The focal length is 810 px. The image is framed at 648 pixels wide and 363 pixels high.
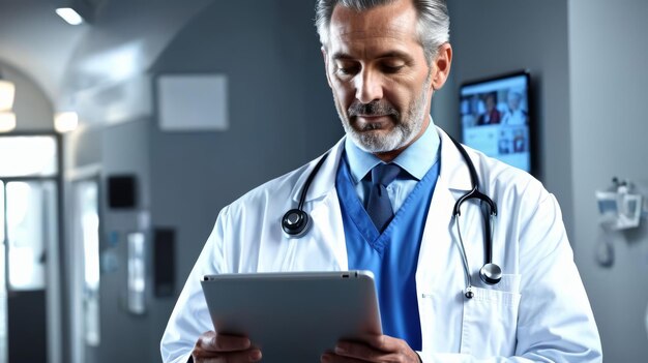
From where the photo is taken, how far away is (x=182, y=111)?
3682 mm

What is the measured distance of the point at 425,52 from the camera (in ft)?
4.32

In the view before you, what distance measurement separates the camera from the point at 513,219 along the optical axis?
1.24 metres

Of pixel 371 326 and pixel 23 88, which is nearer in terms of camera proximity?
pixel 371 326

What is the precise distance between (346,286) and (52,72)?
316cm

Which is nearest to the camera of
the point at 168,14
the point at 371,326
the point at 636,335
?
the point at 371,326

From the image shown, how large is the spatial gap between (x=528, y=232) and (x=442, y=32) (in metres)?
0.37

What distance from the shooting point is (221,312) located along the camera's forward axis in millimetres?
1070

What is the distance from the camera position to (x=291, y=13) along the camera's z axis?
3.71 metres

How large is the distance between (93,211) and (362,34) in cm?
278

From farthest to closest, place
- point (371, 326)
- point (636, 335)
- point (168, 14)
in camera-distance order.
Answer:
point (168, 14), point (636, 335), point (371, 326)

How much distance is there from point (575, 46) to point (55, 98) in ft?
7.88

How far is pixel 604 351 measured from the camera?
2.53 meters

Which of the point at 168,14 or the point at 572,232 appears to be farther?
the point at 168,14

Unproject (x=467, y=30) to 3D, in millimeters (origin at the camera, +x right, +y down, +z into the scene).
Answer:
(563, -593, 3160)

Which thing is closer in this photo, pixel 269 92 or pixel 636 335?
pixel 636 335

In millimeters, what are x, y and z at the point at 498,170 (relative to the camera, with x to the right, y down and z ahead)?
(289, -19, 1336)

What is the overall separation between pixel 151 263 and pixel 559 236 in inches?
106

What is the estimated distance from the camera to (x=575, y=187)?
2535mm

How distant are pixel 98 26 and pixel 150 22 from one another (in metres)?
0.25

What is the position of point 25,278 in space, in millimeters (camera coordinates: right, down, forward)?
(-1380, 450, 3721)

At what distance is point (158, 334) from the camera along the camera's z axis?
3674 mm

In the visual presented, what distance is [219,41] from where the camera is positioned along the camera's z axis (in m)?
3.68
